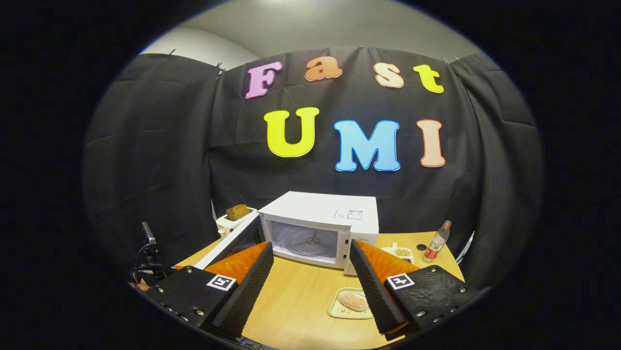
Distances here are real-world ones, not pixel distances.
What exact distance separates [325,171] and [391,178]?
347mm

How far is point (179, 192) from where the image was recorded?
2.458 feet

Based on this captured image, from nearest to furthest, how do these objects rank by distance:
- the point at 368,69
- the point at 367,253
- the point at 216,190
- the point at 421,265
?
the point at 367,253 < the point at 421,265 < the point at 368,69 < the point at 216,190

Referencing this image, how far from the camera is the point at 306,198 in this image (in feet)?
2.119

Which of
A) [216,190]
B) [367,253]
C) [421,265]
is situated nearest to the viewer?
[367,253]

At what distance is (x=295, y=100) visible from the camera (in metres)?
0.749

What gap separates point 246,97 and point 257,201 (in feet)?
2.419

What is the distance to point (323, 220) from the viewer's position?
45.0 cm

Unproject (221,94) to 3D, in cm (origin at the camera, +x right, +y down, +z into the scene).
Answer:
(-62.7, -66.8, 79.6)

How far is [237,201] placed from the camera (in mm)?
906

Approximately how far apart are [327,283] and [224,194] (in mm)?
817

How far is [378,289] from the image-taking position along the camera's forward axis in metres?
0.064

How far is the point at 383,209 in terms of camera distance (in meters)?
0.752

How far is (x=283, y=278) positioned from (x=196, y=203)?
78.5 centimetres

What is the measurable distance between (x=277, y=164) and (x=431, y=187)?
0.860 m

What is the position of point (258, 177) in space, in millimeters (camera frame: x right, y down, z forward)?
(-304, -7, 862)

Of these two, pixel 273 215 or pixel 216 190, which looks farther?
pixel 216 190

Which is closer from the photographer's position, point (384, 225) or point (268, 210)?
point (268, 210)

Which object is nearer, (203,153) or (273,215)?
(273,215)

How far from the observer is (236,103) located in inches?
31.69

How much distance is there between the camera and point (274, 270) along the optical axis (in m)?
0.479

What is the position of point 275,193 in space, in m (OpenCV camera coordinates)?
(-0.201, 0.093, 0.859)

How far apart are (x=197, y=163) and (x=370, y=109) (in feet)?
3.581
